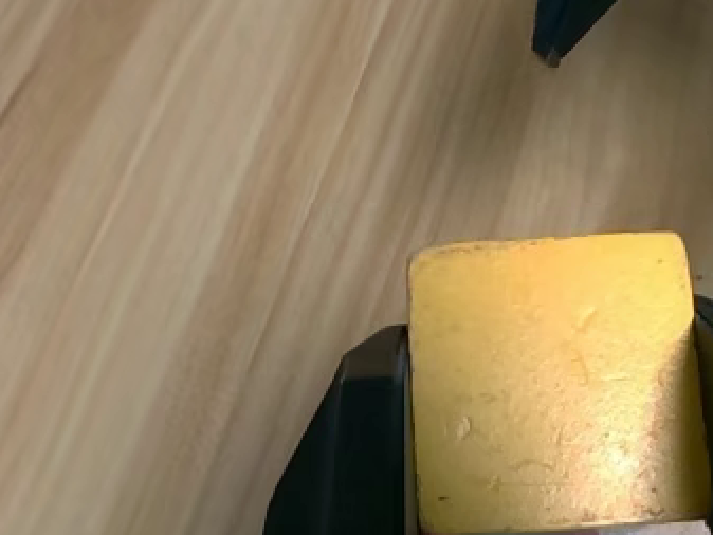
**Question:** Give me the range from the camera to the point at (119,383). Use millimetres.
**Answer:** 239 mm

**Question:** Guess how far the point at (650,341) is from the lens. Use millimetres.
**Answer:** 113 mm

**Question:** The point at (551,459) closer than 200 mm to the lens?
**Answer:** yep

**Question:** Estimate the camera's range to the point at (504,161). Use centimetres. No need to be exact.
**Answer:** 26 cm

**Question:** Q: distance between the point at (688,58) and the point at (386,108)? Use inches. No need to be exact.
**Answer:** 4 in

